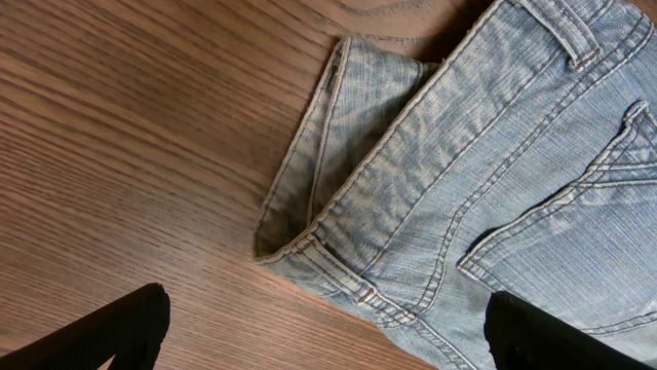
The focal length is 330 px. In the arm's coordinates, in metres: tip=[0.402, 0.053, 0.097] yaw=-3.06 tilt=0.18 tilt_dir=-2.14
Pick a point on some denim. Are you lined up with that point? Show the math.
Denim: at (464, 188)
Going straight down, the gripper lands at: (308, 188)
Offset right in the image: about 0.094 m
Offset up in the image: about -0.002 m
Image right, in the arm's axes = (cos(yaw), sin(yaw)) = (cos(-3.06), sin(-3.06)) = (-0.997, -0.082)
Image up, in the arm's axes = (-sin(yaw), cos(yaw)) = (0.082, -0.997)
Move = offset right * image right + offset up * image up = 0.094 * (-0.997, -0.082) + (-0.002) * (0.082, -0.997) = (-0.094, -0.006) m
Target = tip + move = (0.402, 0.053) + (-0.094, -0.006) = (0.308, 0.047) m
Length of the move = sqrt((-0.094)^2 + (-0.006)^2) = 0.094 m
Lined up (within 0.02 m)? 0.094 >= 0.02, so no
